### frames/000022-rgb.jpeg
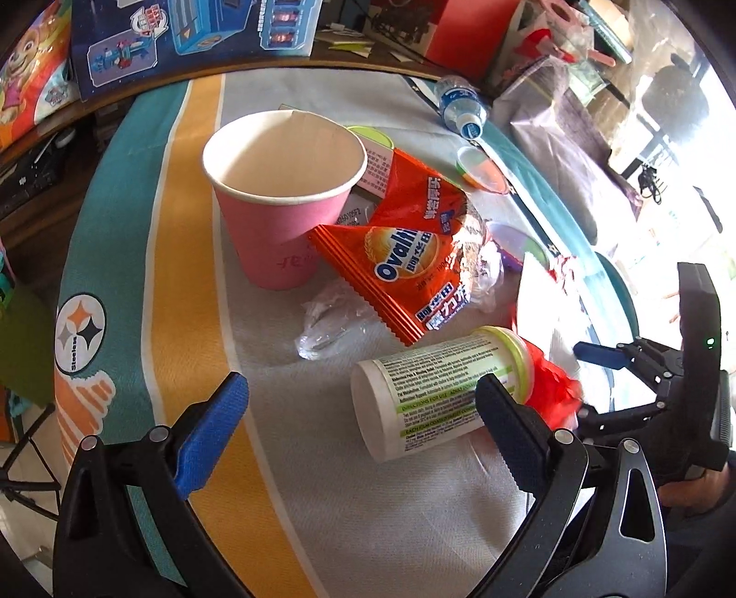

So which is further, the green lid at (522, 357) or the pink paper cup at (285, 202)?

The green lid.

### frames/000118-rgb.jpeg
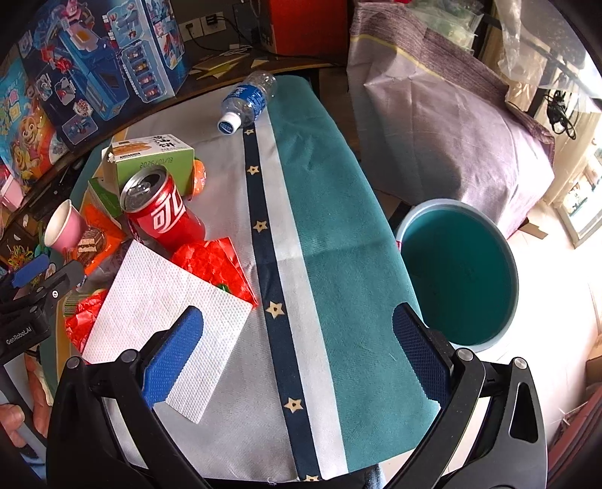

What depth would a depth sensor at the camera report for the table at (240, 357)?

Approx. 18.5 cm.

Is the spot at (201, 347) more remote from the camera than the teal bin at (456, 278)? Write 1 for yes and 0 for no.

0

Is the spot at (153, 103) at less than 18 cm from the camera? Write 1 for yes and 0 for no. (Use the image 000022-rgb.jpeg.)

0

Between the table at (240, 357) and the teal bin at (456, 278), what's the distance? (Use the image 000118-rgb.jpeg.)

Approx. 41.6 cm.

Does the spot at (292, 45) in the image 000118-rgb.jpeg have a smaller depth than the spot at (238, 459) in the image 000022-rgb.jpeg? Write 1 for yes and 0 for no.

0

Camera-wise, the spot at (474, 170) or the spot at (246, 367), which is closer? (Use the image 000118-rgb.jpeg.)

The spot at (246, 367).

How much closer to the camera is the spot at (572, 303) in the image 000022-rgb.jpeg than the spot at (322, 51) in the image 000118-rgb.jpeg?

22.8 cm.

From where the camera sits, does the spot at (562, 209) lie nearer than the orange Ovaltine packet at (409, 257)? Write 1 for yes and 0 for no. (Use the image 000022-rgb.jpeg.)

0

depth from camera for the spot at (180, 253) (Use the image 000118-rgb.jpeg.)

Approx. 19.2 cm.

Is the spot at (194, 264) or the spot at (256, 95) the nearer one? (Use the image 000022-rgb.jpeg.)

The spot at (194, 264).

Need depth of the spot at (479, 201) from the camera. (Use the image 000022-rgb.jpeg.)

Approx. 26.2 cm.

